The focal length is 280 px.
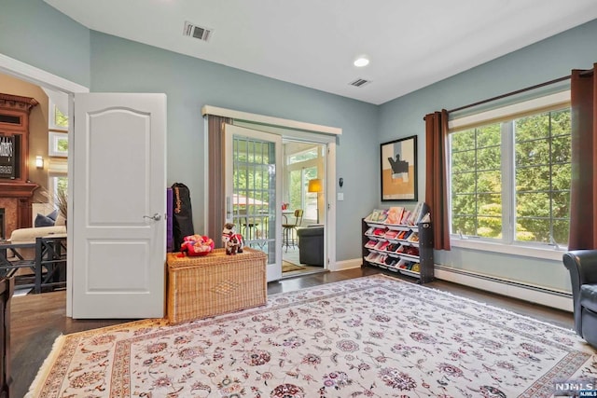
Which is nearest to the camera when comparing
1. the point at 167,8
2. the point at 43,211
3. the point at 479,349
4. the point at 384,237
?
the point at 479,349

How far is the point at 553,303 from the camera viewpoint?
9.31ft

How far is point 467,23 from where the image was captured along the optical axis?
270 centimetres

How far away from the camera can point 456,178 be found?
12.7 ft

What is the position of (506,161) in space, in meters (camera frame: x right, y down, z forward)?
(2.48, -0.44, 3.32)

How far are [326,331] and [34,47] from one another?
339 centimetres

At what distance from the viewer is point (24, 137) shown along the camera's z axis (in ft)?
19.7

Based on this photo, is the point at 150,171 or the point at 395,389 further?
the point at 150,171

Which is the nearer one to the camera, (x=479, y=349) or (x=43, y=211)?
(x=479, y=349)

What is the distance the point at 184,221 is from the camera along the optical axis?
10.0ft

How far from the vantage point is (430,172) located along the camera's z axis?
391cm

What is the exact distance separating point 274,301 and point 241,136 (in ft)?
6.72

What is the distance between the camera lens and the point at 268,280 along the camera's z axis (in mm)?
3732

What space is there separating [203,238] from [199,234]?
51cm

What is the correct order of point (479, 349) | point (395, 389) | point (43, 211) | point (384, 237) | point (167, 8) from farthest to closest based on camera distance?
point (43, 211) > point (384, 237) > point (167, 8) > point (479, 349) > point (395, 389)

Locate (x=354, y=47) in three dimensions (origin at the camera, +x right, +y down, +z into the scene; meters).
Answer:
(0.62, -1.69, 3.11)

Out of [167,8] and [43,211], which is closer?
[167,8]

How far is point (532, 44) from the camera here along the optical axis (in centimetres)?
303

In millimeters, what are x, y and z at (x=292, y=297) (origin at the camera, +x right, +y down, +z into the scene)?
(-68, 1104, 3119)

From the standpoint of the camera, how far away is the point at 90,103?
8.41 ft

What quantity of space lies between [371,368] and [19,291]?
433 cm

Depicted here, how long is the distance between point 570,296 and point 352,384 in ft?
8.47

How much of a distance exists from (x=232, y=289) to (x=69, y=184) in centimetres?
179
